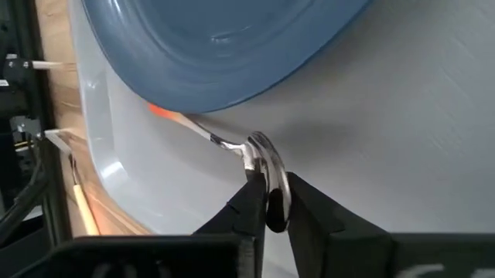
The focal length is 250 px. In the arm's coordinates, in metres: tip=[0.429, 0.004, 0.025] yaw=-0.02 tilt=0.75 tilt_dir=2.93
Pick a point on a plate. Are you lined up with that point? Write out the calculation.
Plate: at (231, 46)
Spot straight below the gripper: (312, 164)
Offset right in the picture ≈ -0.048 m
Offset up in the picture ≈ 0.061 m
Picture right, in the arm's axes = (cos(yaw), sin(yaw)) = (cos(-0.02), sin(-0.02)) = (1.000, -0.020)
Picture up, in the arm's axes = (-sin(yaw), cos(yaw)) = (0.020, 1.000)
Move = offset right · picture right + offset up · picture up = -0.048 · (1.000, -0.020) + 0.061 · (0.020, 1.000) = (-0.047, 0.062) m
Target = tip + move = (0.429, 0.004) + (-0.047, 0.062) = (0.382, 0.066) m
Distance to move = √((-0.047)² + 0.062²) = 0.078 m
Lined up (within 0.02 m)? 0.078 ≥ 0.02, so no
